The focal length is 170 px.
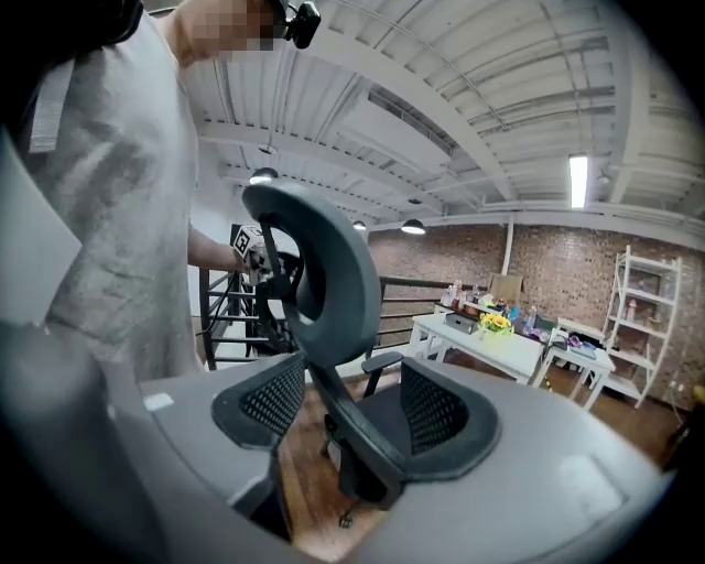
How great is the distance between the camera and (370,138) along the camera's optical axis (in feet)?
6.074

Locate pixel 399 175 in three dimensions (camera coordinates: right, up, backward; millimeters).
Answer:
(967, 2206, -3201)

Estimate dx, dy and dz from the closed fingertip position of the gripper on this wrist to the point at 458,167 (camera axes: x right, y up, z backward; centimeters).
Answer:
(185.7, 200.6, -224.8)

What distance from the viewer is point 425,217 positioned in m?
4.894

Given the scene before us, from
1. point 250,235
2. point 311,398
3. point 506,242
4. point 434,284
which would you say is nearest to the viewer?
point 250,235

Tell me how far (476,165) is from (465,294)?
7.458 ft

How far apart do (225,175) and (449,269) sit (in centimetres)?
629.5

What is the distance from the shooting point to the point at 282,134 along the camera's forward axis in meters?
2.132

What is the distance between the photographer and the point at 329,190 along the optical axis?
4539 mm

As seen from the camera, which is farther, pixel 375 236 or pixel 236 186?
pixel 375 236

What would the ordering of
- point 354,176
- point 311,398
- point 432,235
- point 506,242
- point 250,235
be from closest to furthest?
point 250,235, point 311,398, point 506,242, point 354,176, point 432,235

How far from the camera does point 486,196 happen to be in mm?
2873

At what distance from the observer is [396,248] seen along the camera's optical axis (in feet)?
19.052

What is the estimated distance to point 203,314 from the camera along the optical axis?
91.2 centimetres

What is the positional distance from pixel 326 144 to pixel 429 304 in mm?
4595

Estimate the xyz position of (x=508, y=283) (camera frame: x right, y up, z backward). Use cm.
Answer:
(154.8, -5.6, -132.6)

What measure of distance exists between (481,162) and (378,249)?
507.8 centimetres

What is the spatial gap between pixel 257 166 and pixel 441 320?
192.74 inches

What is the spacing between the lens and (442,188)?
100.61 inches

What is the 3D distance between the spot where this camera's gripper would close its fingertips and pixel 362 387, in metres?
1.581

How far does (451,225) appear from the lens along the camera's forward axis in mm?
3993

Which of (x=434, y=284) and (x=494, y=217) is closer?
(x=434, y=284)

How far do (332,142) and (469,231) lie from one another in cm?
360.3

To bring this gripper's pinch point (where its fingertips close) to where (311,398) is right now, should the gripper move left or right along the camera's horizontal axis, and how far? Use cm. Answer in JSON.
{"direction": "left", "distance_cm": 33.5}

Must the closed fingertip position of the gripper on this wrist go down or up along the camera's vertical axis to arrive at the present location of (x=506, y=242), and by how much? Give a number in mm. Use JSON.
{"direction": "up", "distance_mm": 799}

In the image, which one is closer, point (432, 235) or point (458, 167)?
point (458, 167)

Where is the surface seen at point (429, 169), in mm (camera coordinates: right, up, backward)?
(1171, 1711, -2217)
